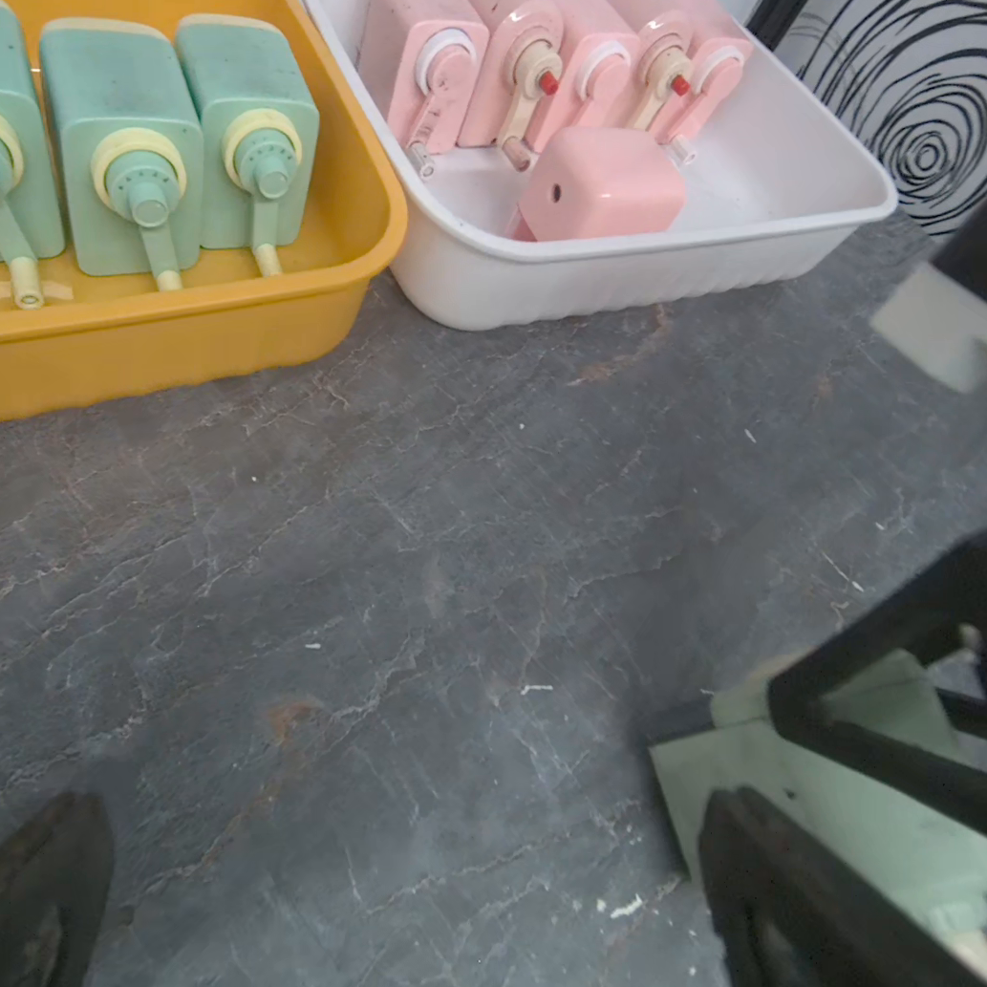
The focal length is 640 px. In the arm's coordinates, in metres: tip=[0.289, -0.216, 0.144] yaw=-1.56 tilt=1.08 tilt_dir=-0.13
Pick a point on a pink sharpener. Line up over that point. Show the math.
Pink sharpener: pixel (609, 187)
Where the gripper would land: (287, 870)
Offset right in the image ~ 0.119 m
Offset up in the image ~ 0.264 m
Image right, in the arm's axes = (cos(yaw), sin(yaw)) = (cos(-1.56), sin(-1.56)) = (0.011, -1.000)
Image up, in the arm's axes = (-sin(yaw), cos(yaw)) = (1.000, 0.011)
Move = offset right * image right + offset up * image up = 0.119 * (0.011, -1.000) + 0.264 * (1.000, 0.011) = (0.265, -0.116) m
Target = tip + move = (0.289, -0.216) + (0.265, -0.116) = (0.554, -0.332) m
Length of the move = sqrt(0.265**2 + (-0.116)**2) = 0.289 m
Lined up before moving (within 0.02 m)? 0.289 >= 0.02, so no
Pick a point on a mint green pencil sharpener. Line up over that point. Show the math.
Mint green pencil sharpener: pixel (124, 119)
Where the gripper would land: (287, 870)
Offset right in the image ~ -0.095 m
Offset up in the image ~ 0.223 m
Image right, in the arm's axes = (cos(yaw), sin(yaw)) = (cos(-1.56), sin(-1.56)) = (0.011, -1.000)
Image up, in the arm's axes = (-sin(yaw), cos(yaw)) = (1.000, 0.011)
Move = offset right * image right + offset up * image up = -0.095 * (0.011, -1.000) + 0.223 * (1.000, 0.011) = (0.222, 0.097) m
Target = tip + move = (0.289, -0.216) + (0.222, 0.097) = (0.511, -0.119) m
Length of the move = sqrt(0.222**2 + 0.097**2) = 0.242 m
Lined up before moving (within 0.02 m)? 0.242 >= 0.02, so no
